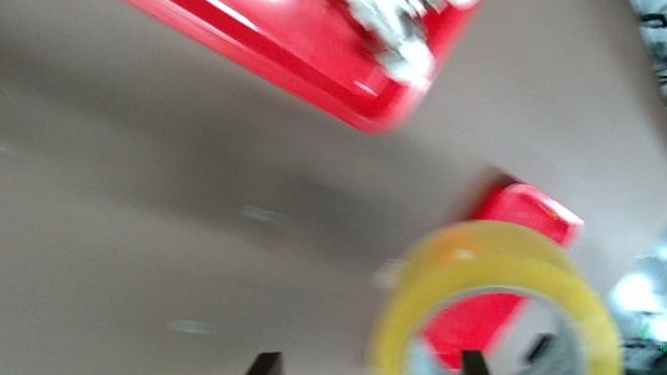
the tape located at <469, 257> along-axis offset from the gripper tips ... 86 mm
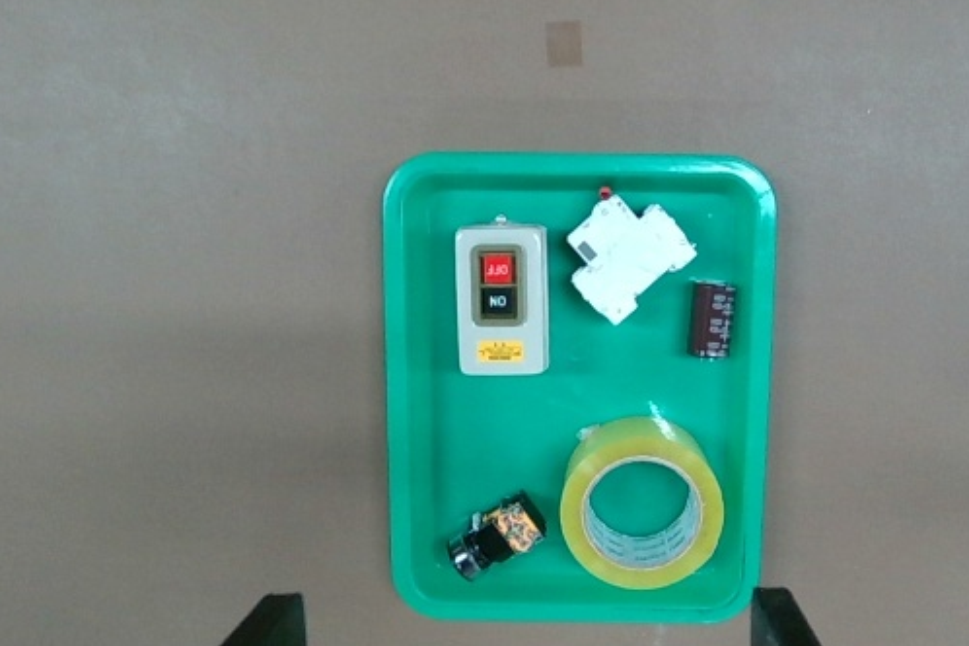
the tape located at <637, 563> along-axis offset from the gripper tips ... 348 mm
